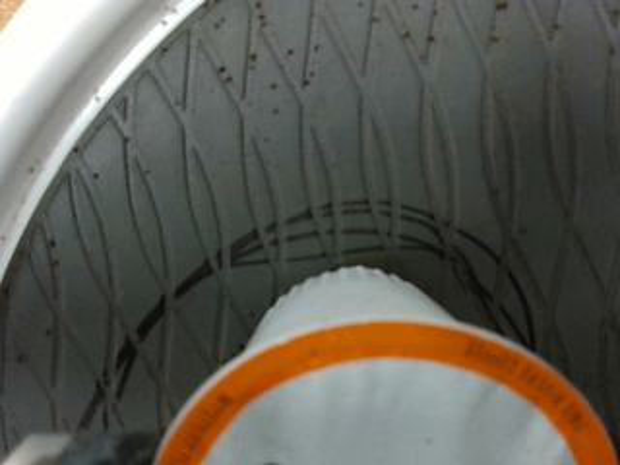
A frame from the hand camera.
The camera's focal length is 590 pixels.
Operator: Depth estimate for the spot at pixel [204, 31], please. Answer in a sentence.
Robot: As far as I can tell, the spot at pixel [204, 31] is 95 millimeters from the camera.
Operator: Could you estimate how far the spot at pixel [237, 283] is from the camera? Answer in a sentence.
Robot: The camera sees the spot at pixel [237, 283] at a depth of 104 millimeters.
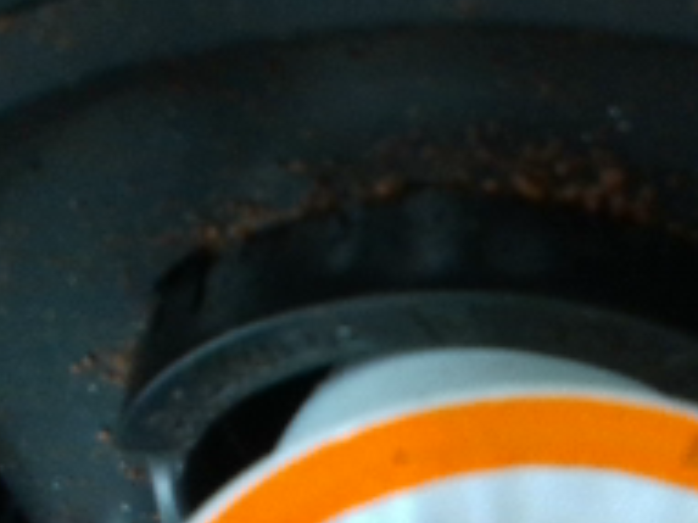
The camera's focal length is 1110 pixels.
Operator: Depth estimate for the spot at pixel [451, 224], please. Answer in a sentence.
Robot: As far as I can tell, the spot at pixel [451, 224] is 76 millimeters from the camera.
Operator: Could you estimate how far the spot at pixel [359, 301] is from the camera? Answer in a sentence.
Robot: The camera sees the spot at pixel [359, 301] at a depth of 75 millimeters.
